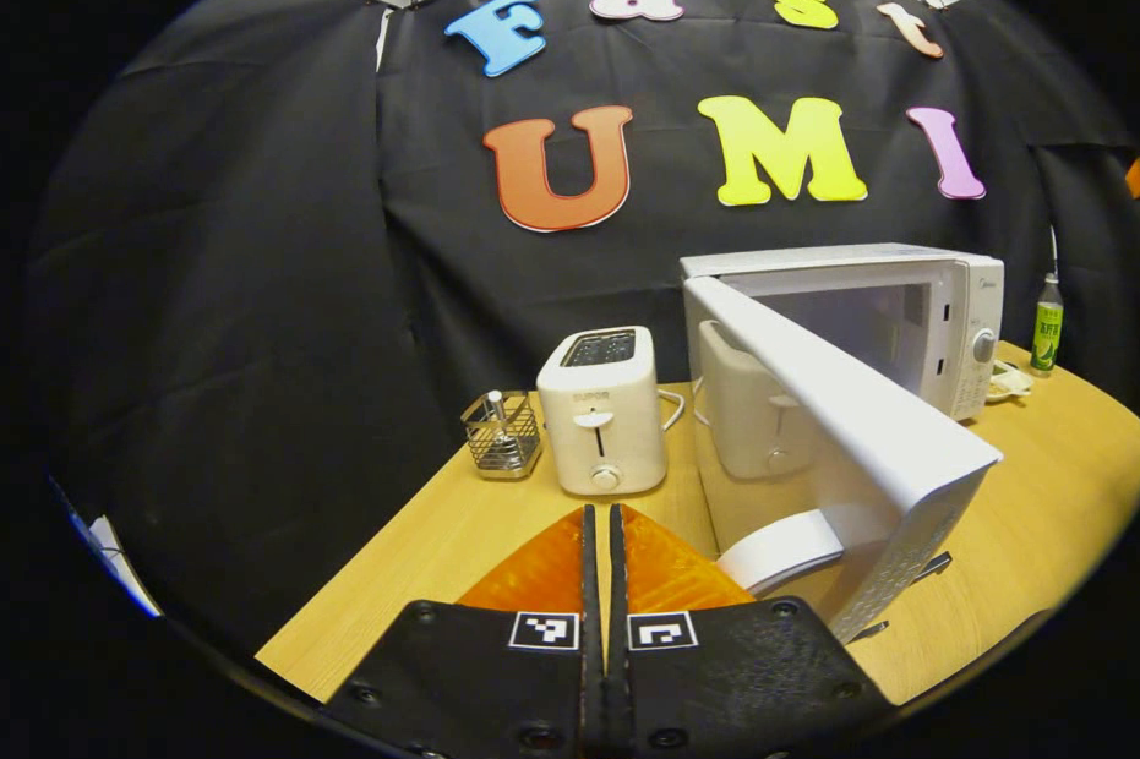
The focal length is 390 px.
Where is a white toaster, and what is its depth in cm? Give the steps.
Position in the image: (598, 371)
Edge pixels: (545, 419), (657, 406)
Size in the image = √((657 - 545)² + (419 - 406)²) = 113 px
Physical size ≈ 11.2 cm
Distance from the camera = focal length × physical size / size in the image = 390 × 11.2 / 113 = 38.7 cm
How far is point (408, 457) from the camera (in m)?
0.725
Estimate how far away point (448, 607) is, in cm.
6.3
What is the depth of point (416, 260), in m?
0.734
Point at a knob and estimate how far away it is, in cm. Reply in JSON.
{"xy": [603, 479], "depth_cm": 38.7}
